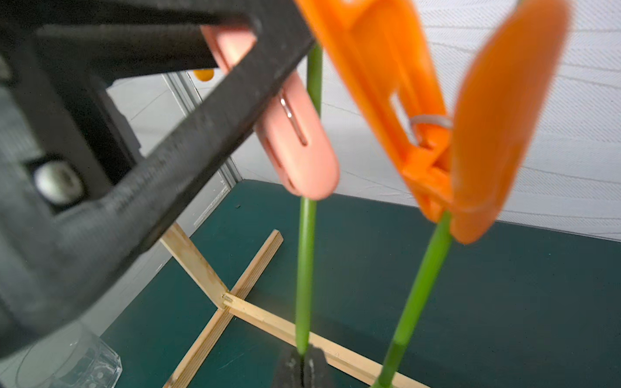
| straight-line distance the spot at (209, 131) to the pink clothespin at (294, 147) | 21 mm. |
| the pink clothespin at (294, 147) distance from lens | 72 mm. |
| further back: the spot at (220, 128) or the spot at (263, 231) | The spot at (263, 231). |
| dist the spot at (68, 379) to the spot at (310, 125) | 465 mm. |
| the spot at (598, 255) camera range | 365 mm. |
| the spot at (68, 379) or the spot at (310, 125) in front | The spot at (310, 125). |
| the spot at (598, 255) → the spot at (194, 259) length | 483 mm. |
